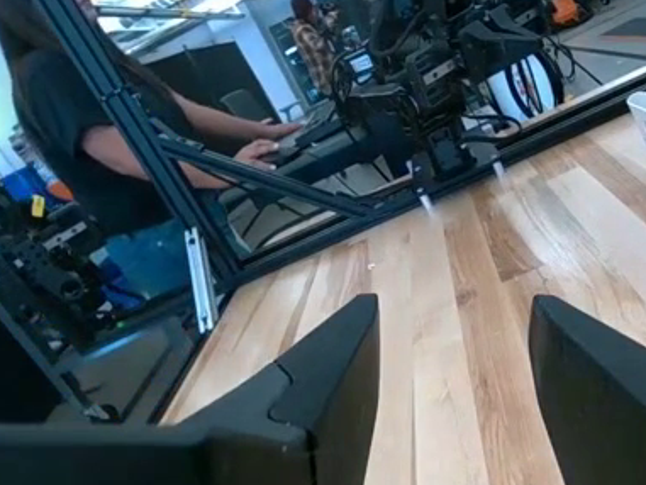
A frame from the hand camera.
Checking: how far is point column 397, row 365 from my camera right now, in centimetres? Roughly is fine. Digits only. 40
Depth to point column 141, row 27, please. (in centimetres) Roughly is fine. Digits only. 405
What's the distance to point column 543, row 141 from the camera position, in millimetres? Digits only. 636
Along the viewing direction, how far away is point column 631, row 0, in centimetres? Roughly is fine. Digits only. 380
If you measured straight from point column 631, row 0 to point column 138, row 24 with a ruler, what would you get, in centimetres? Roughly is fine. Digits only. 366
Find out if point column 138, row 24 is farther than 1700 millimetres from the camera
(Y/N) Y
